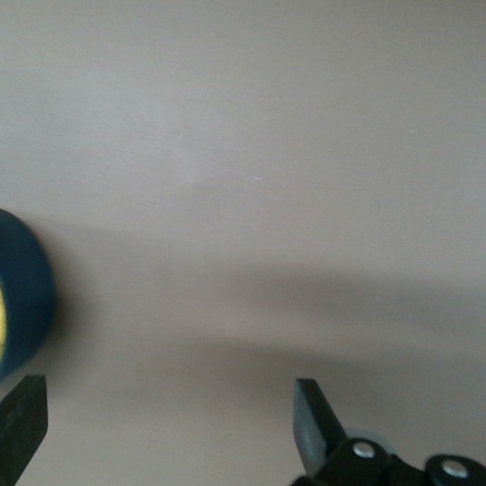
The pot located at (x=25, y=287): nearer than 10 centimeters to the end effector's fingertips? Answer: Nope
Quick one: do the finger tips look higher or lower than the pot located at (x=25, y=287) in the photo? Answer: Lower
